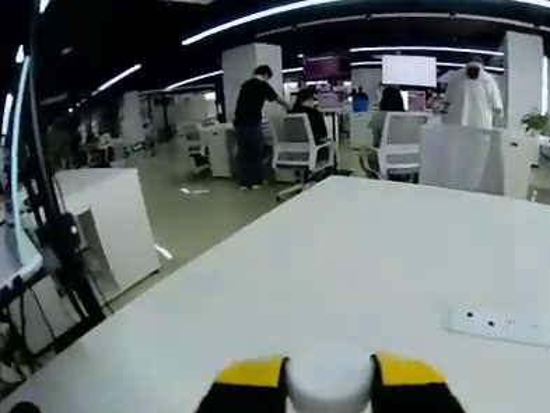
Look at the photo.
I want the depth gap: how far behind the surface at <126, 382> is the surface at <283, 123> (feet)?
8.2 feet.

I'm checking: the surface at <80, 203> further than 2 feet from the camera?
Yes.

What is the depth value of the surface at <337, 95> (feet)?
10.9 feet.

